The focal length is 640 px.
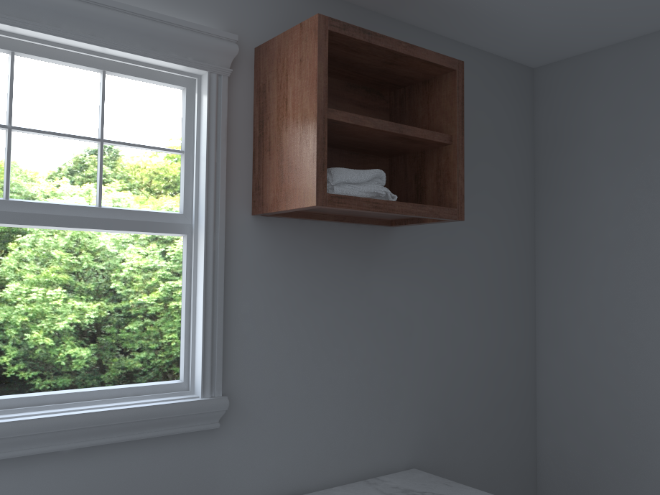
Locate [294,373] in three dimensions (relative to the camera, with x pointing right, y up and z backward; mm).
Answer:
(-124, -432, -2190)

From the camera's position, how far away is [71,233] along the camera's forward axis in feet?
44.1

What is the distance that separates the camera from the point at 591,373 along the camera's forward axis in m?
2.83

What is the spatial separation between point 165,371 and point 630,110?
1219cm

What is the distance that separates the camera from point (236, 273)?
6.78 feet

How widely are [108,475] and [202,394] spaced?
343mm

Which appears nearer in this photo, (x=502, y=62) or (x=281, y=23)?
(x=281, y=23)

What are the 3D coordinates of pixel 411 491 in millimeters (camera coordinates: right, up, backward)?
(286, -852, -2234)

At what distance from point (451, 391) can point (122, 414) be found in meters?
1.42

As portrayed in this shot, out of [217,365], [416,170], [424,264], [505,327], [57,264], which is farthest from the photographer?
[57,264]

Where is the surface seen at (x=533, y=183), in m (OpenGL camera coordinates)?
(0.98, 0.31, -3.09)

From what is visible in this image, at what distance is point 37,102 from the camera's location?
1379cm

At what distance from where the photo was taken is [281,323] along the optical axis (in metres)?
2.17

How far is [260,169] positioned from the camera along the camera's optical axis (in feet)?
6.81

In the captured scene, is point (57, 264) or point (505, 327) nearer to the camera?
point (505, 327)

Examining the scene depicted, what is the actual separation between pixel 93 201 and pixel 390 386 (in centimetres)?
1266

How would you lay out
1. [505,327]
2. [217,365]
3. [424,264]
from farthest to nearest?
1. [505,327]
2. [424,264]
3. [217,365]

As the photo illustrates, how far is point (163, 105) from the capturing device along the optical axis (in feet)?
48.8

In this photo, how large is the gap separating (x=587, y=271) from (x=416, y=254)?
0.86 meters

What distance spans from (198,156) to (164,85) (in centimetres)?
25

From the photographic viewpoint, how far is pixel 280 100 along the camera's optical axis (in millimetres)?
2000

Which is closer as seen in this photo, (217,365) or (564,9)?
(217,365)

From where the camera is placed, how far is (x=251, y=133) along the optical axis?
2122 millimetres
